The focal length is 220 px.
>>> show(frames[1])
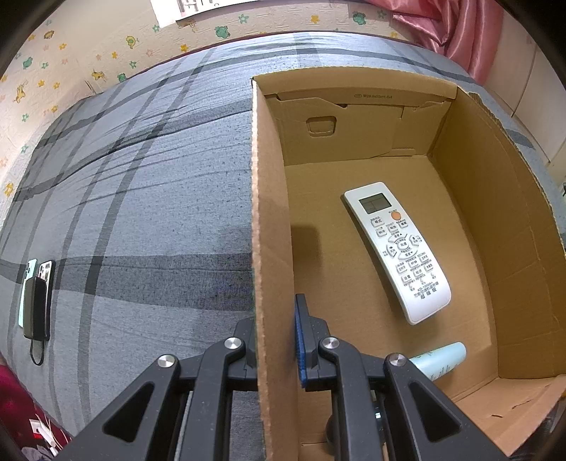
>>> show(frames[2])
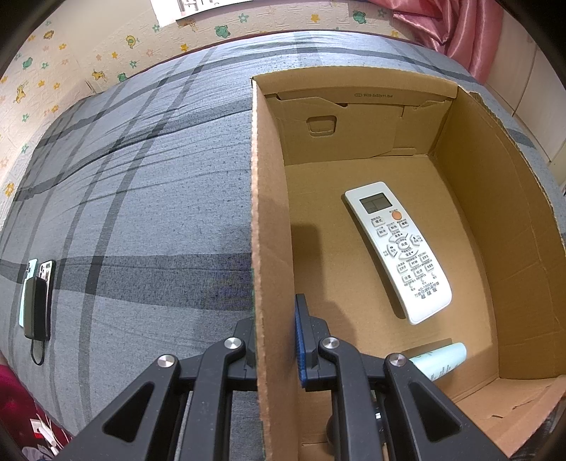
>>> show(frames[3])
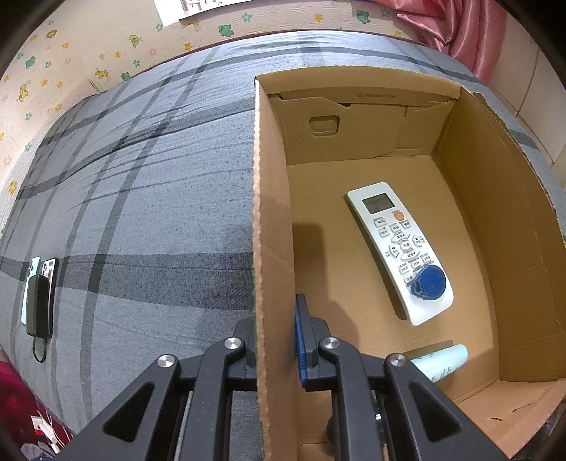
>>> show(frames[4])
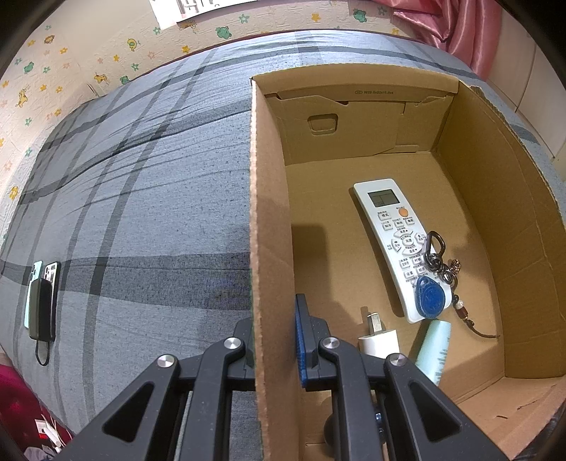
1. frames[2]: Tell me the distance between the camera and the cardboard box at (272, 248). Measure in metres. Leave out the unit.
0.092
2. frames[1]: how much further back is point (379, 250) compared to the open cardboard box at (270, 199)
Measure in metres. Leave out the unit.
0.059
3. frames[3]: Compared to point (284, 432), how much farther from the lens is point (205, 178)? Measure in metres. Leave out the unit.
0.187
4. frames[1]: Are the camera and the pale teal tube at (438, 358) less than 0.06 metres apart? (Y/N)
N
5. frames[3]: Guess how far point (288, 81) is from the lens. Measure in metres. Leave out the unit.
0.146
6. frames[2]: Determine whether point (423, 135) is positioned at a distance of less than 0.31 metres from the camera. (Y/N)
Y
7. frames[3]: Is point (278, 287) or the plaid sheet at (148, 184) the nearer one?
point (278, 287)
